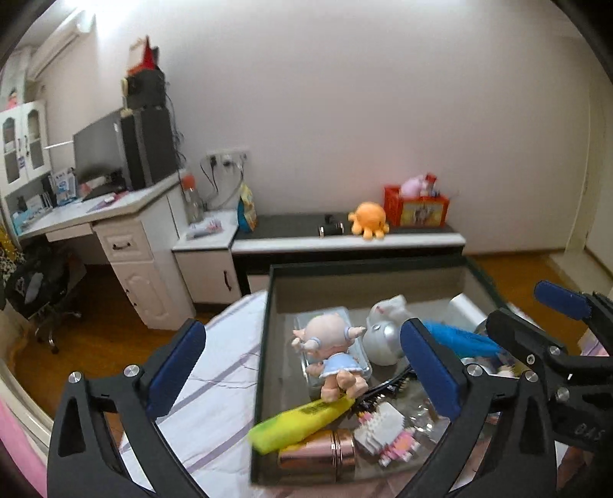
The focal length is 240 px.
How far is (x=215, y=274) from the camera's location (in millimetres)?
1069

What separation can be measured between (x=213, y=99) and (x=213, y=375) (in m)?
1.25

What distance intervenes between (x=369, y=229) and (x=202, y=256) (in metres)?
0.77

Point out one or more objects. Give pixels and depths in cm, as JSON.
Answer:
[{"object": "blue dress", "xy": [340, 366], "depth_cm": 15.7}, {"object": "blue highlighter", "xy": [458, 339], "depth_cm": 16.2}, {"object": "striped cloth", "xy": [215, 383], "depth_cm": 20.5}, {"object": "yellow highlighter", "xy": [303, 420], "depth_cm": 13.3}, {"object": "copper tube", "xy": [318, 454], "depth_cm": 11.5}, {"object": "dark-rimmed storage box", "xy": [364, 268], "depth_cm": 28.3}]

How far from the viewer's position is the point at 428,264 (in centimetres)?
28.4

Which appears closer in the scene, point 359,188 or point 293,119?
point 293,119

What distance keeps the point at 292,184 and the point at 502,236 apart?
5.783 feet

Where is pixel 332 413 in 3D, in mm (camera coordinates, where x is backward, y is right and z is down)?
(-148, 24, 124)

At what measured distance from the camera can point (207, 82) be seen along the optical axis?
0.92m

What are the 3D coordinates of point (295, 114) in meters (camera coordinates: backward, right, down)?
(-1.047, -0.023, -0.693)

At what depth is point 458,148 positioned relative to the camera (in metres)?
1.10

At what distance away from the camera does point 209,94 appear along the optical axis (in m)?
0.96

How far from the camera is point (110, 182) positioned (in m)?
1.08

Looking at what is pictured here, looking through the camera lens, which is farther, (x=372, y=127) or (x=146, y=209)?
(x=372, y=127)

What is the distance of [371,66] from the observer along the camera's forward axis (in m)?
0.90

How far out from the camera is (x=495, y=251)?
1.50m

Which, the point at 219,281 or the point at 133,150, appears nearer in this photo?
the point at 133,150

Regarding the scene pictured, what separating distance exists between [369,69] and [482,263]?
1600mm
